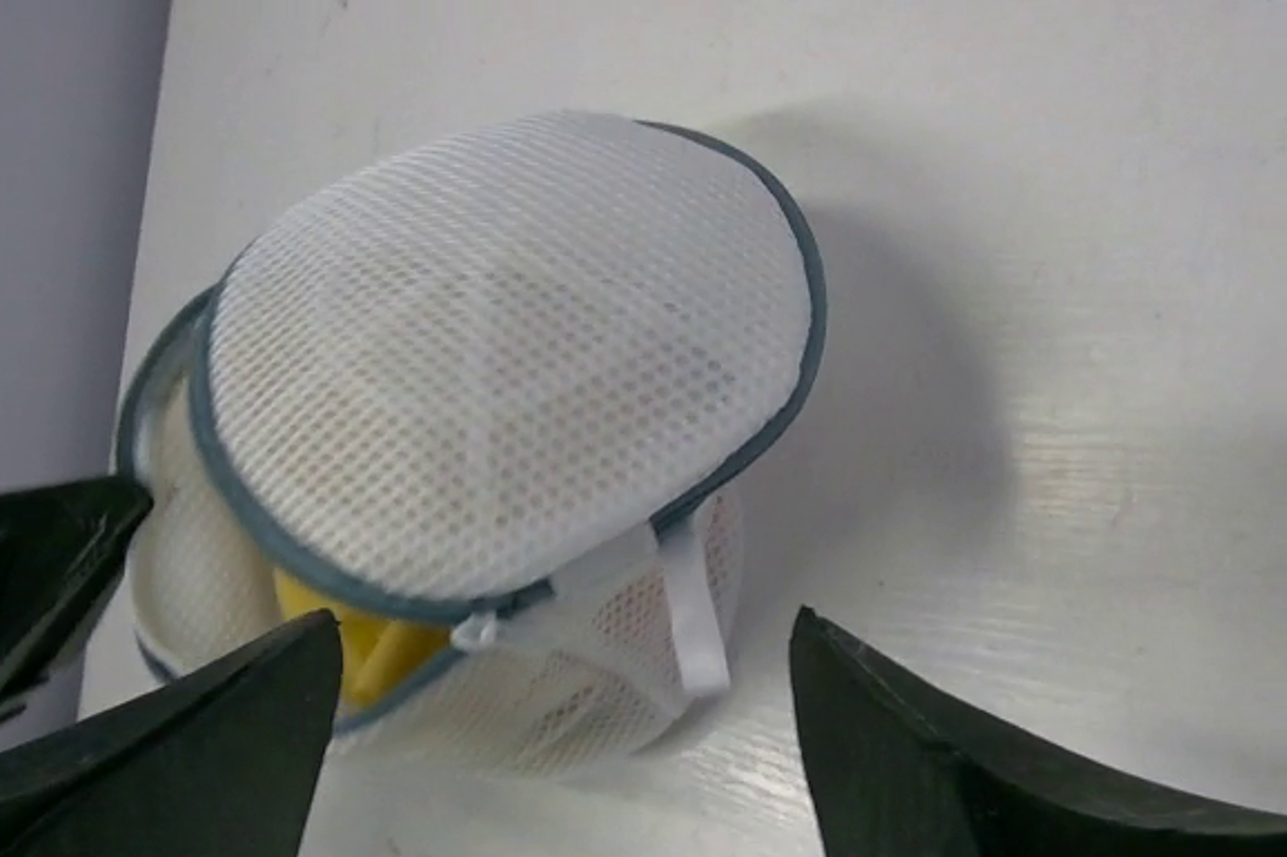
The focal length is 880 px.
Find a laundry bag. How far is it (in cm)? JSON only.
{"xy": [457, 415], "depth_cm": 18.8}
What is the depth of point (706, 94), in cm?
31.9
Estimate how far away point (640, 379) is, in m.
0.186
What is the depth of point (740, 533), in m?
0.284
